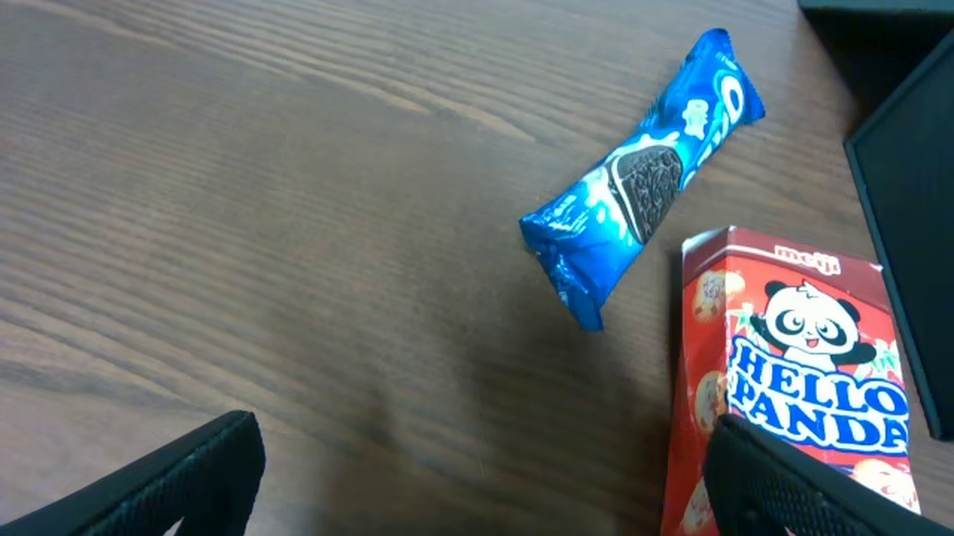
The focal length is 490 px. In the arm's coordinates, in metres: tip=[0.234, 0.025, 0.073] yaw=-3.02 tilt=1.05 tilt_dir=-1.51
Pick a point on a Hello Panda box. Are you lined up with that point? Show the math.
Hello Panda box: at (790, 362)
Going straight down, the gripper lands at: (451, 503)
Gap right in the picture: about 0.106 m
Gap up in the picture: about 0.037 m
Picture right, in the arm's axes = (cos(yaw), sin(yaw)) = (cos(-3.02), sin(-3.02)) = (-0.993, -0.121)
Picture up, in the arm's axes = (-sin(yaw), cos(yaw)) = (0.121, -0.993)
Move = gap right * picture right + gap up * picture up = 0.106 * (-0.993, -0.121) + 0.037 * (0.121, -0.993) = (-0.101, -0.050) m
New position = tip + move = (0.234, 0.025) + (-0.101, -0.050) = (0.133, -0.025) m
Length of the move = sqrt((-0.101)^2 + (-0.050)^2) = 0.113 m
Lined up (within 0.02 m)? 0.113 >= 0.02, so no
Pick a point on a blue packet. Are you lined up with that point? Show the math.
Blue packet: at (588, 231)
Going straight down, the gripper lands at: (451, 503)
Gap right in the picture: about 0.045 m
Gap up in the picture: about 0.089 m
Picture right, in the arm's axes = (cos(yaw), sin(yaw)) = (cos(-3.02), sin(-3.02)) = (-0.993, -0.121)
Picture up, in the arm's axes = (-sin(yaw), cos(yaw)) = (0.121, -0.993)
Move = gap right * picture right + gap up * picture up = 0.045 * (-0.993, -0.121) + 0.089 * (0.121, -0.993) = (-0.034, -0.094) m
New position = tip + move = (0.234, 0.025) + (-0.034, -0.094) = (0.200, -0.069) m
Length of the move = sqrt((-0.034)^2 + (-0.094)^2) = 0.100 m
Lined up (within 0.02 m)? 0.100 >= 0.02, so no
